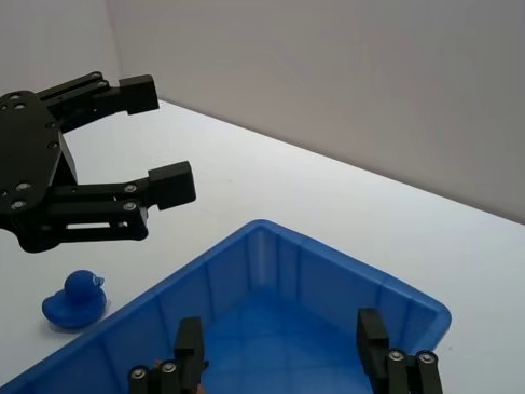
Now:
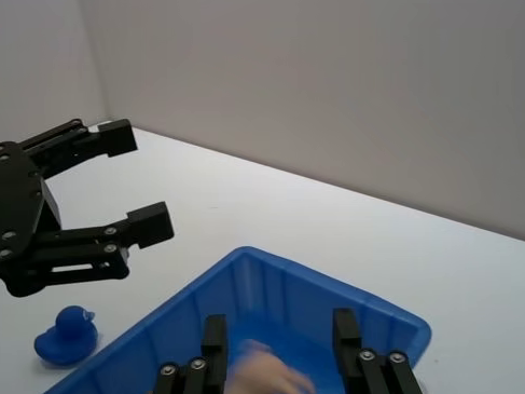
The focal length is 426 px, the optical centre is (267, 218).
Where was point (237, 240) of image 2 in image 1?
[253, 213]
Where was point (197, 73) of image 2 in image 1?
[217, 41]
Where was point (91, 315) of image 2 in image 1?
[100, 281]
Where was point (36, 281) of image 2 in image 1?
[50, 237]
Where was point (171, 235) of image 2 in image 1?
[193, 198]
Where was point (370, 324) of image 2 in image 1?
[385, 304]
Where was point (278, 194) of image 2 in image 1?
[294, 170]
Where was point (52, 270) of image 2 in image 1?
[67, 227]
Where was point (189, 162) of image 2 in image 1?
[203, 133]
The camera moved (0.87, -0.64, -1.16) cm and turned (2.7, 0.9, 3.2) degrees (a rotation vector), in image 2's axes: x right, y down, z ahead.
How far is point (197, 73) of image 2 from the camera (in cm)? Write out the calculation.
Same point in image 1: (217, 41)
Lens distortion: small
With the camera's turn undone = (217, 41) rotated by (-2.7, -0.9, -3.2) degrees = (202, 67)
Disparity in y = 67 - 73 = -6 px, too small to triangulate
Depth: about 68.8 cm
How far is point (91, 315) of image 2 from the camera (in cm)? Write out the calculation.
Same point in image 1: (100, 281)
Lens distortion: small
With the camera's turn undone = (100, 281) rotated by (-2.7, -0.9, -3.2) degrees = (95, 312)
Disparity in x = 95 - 91 = 4 px, too small to triangulate
Depth: about 37.9 cm
